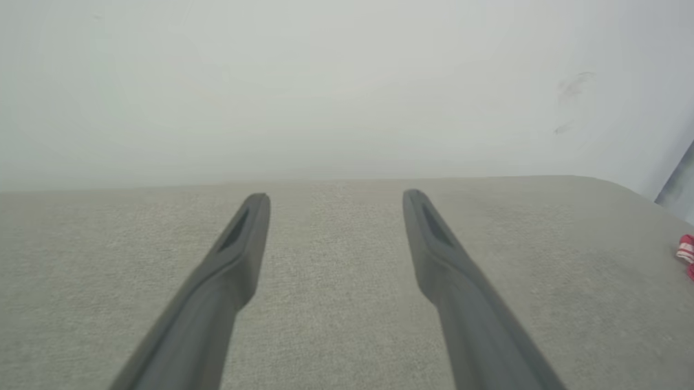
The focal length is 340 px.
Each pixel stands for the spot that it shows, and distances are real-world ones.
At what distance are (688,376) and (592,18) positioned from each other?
2.075 feet

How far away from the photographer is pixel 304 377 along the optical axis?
214 millimetres

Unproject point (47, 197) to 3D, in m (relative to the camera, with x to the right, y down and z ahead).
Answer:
(-0.321, 0.003, 0.357)

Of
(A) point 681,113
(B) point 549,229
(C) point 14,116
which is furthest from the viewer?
(A) point 681,113

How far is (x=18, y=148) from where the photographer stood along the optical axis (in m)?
0.481

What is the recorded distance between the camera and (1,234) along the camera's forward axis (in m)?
0.295

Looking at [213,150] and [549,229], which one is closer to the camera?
[549,229]

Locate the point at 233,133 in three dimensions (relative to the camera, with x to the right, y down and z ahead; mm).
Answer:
(-185, -100, 548)

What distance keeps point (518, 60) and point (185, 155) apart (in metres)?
0.615

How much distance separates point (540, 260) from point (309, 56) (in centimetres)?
41.6

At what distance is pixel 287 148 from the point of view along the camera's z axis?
58.6 centimetres

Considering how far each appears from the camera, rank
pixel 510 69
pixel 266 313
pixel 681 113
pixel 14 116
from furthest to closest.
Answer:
1. pixel 681 113
2. pixel 510 69
3. pixel 14 116
4. pixel 266 313

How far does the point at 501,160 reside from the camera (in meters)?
0.730

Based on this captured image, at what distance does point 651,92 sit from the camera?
2.457ft

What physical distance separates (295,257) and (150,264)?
4.60 inches

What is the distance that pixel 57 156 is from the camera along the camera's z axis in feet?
1.641

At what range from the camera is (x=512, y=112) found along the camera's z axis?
0.671 metres

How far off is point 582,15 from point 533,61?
0.120 m

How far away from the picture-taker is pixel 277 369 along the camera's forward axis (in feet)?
0.711

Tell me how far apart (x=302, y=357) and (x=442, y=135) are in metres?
0.530

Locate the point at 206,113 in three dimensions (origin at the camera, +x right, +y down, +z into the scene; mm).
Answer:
(-218, -127, 520)

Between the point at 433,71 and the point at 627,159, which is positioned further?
the point at 627,159

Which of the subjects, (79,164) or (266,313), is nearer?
(266,313)
